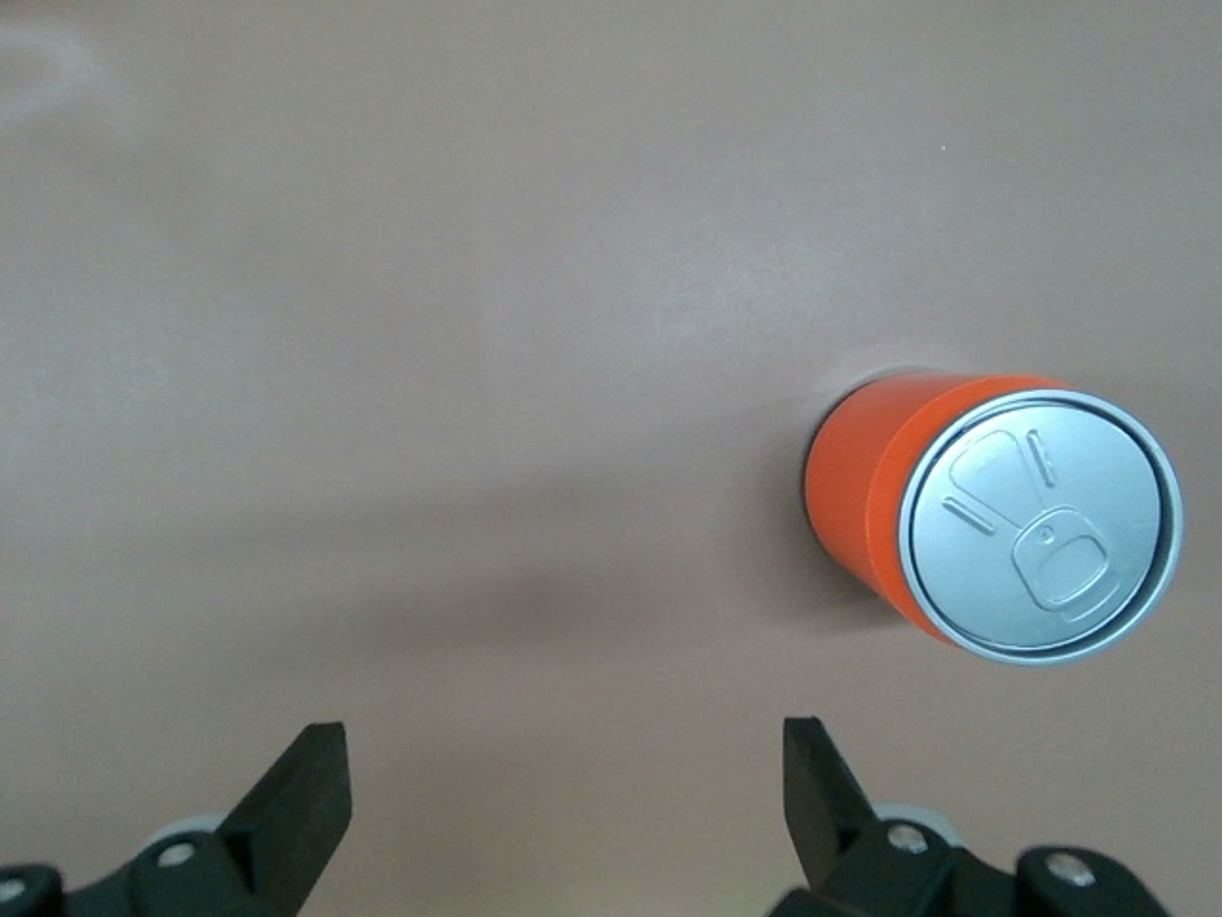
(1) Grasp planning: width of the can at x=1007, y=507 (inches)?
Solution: Somewhere near 6.4 inches.
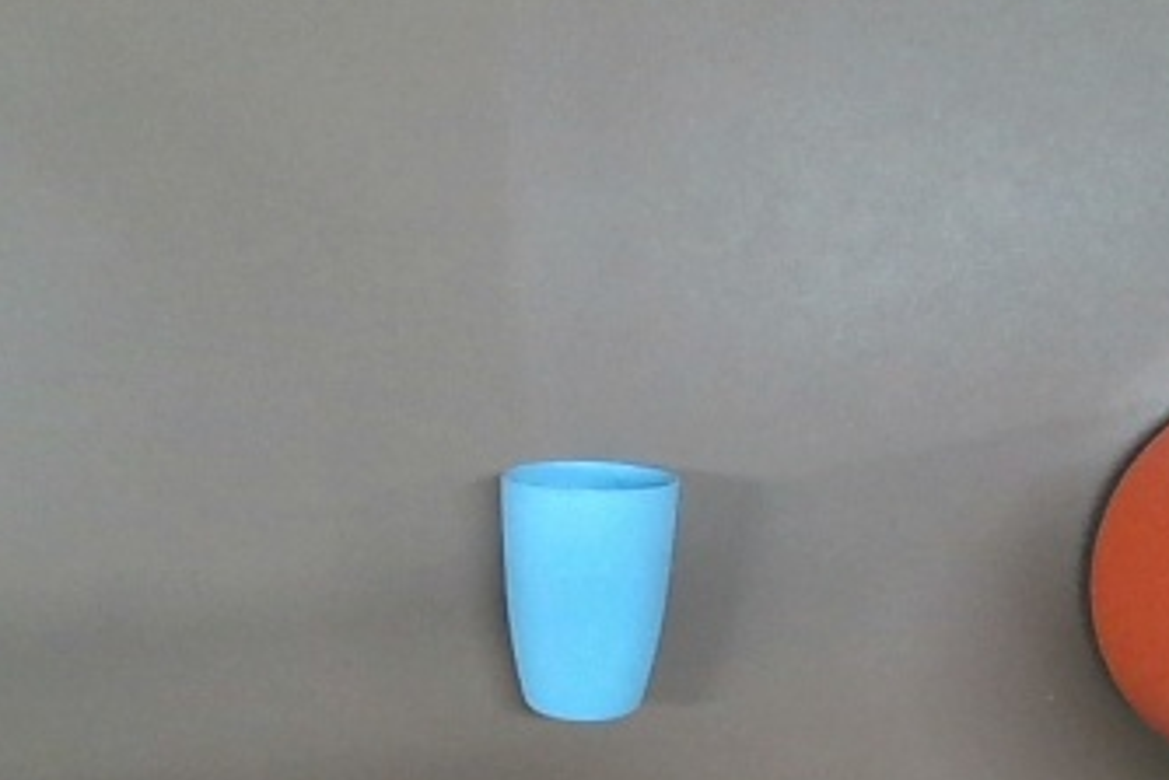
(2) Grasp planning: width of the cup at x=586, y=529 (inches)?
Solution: Somewhere near 2.8 inches.
